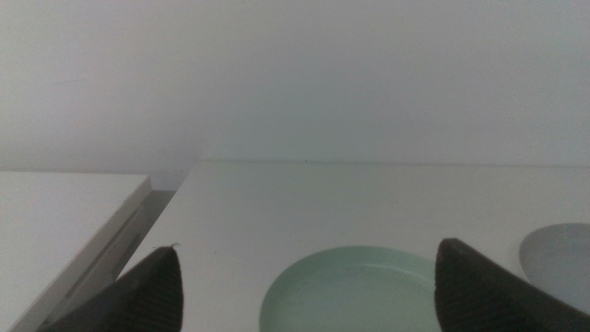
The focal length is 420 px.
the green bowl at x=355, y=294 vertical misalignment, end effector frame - Down: 171 mm.
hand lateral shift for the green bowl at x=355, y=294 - Right: 51 mm.
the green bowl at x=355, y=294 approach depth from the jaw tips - 211 mm.
